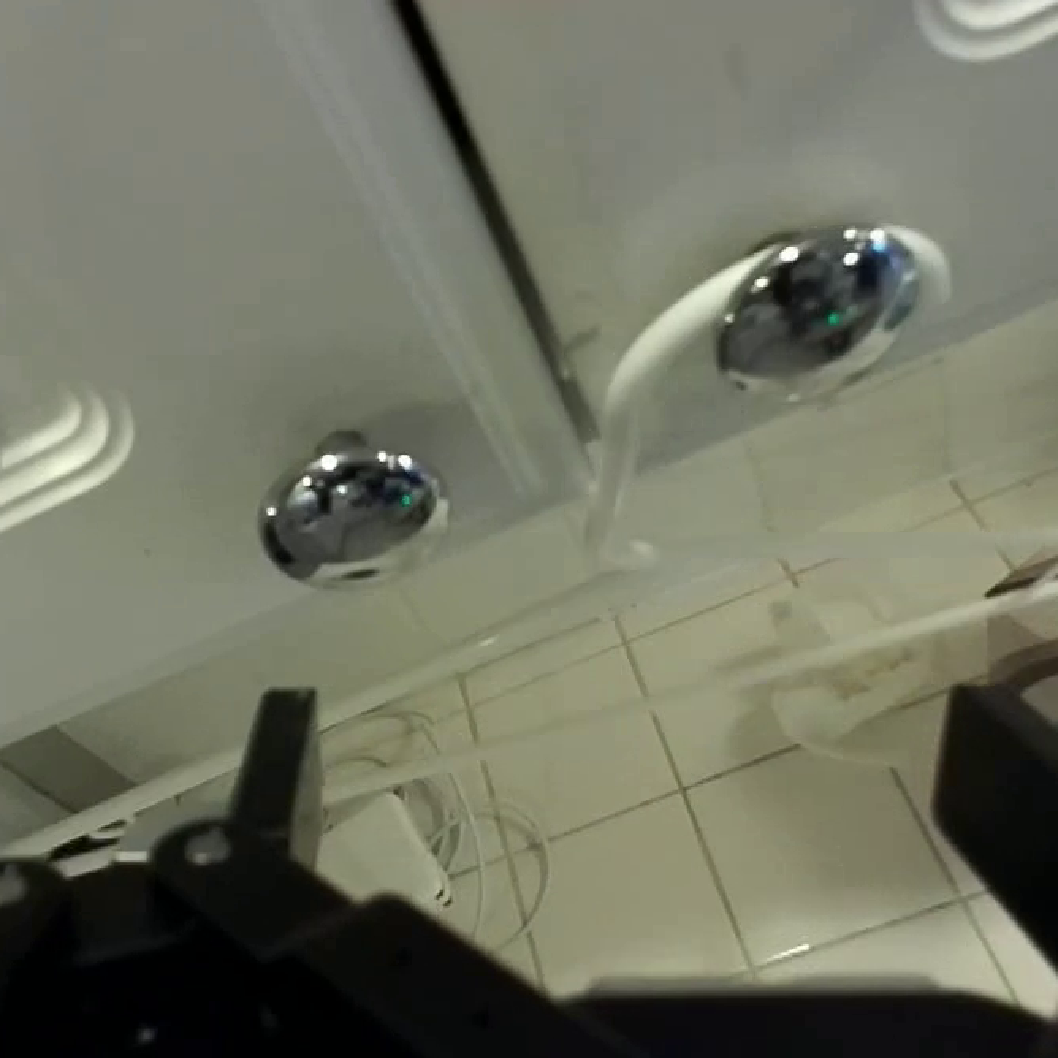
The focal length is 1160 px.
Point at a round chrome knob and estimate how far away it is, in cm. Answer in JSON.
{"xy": [352, 520], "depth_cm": 18.8}
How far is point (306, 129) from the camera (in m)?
0.15
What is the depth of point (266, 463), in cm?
19.4
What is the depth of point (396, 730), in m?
0.77
